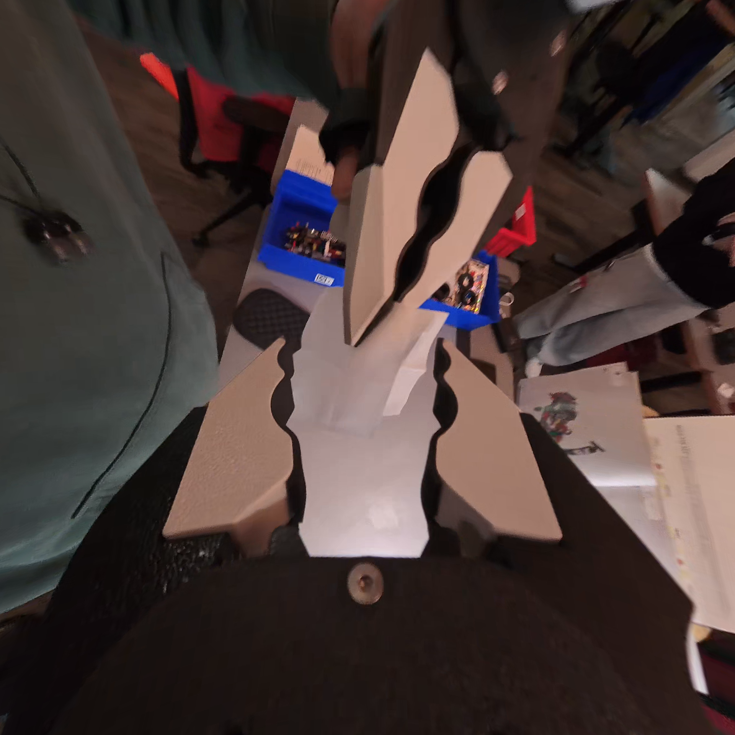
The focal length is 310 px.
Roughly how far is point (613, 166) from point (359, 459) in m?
4.20

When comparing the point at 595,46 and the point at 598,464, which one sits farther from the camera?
the point at 595,46

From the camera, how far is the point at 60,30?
0.17 metres

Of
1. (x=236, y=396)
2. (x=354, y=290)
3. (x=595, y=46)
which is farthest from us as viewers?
(x=595, y=46)

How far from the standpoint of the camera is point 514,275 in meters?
0.95

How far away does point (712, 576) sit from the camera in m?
0.42

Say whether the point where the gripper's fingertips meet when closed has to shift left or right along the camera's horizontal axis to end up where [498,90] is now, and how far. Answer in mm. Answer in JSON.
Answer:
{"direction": "right", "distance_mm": 51}

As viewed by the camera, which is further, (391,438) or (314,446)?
(391,438)

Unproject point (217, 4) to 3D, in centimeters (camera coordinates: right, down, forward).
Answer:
(-9.7, -23.4, 19.9)

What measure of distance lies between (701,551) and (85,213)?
0.77 m

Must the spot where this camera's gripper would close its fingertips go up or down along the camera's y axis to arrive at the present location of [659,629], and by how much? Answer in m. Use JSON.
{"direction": "down", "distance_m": 0.055}

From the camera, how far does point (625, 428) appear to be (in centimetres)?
51.1

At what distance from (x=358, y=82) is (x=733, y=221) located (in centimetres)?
143.6

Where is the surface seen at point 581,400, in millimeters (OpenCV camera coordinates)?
(403, 62, 581)

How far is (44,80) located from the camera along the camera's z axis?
15.4 cm

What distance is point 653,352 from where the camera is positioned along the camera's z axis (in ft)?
6.53

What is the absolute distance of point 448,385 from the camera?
10.1 cm

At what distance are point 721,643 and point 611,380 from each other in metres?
1.78

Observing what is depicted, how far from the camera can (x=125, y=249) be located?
206mm

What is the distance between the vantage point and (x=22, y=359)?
0.15m

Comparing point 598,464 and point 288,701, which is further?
point 598,464

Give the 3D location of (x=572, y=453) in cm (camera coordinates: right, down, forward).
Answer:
(36.5, 15.3, 54.7)

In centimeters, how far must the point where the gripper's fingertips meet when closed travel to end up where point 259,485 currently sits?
9.6

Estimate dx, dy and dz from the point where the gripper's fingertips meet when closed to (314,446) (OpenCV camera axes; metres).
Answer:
(-0.110, 0.179, 0.487)

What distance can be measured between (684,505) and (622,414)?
14.7cm

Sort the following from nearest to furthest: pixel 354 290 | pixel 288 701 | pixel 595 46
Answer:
pixel 288 701
pixel 354 290
pixel 595 46

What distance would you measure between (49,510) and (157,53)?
0.36 m
